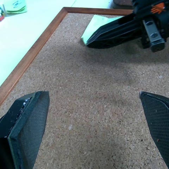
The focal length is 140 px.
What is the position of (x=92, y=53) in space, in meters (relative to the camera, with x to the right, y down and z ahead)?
(0.011, -0.045, 0.203)

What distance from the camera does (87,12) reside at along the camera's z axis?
0.897ft

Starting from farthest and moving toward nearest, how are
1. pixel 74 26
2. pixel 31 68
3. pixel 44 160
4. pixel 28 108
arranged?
pixel 74 26, pixel 31 68, pixel 44 160, pixel 28 108

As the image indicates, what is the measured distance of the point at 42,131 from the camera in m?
0.085

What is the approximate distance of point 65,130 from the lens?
13.9cm

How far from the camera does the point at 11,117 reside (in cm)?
6.3

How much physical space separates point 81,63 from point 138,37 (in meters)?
0.079

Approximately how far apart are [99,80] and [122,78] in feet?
0.088

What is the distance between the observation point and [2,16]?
1.028ft

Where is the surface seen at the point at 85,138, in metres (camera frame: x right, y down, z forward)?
(0.001, 0.052, 0.132)

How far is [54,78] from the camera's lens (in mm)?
181

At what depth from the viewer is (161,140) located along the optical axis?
0.078 meters

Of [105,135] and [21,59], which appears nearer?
[105,135]

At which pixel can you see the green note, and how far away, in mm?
(89,32), 231 mm

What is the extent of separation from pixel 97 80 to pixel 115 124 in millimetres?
58

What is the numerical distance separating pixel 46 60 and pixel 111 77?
0.098m

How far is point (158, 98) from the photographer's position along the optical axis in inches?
3.29

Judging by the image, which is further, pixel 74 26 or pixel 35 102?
pixel 74 26
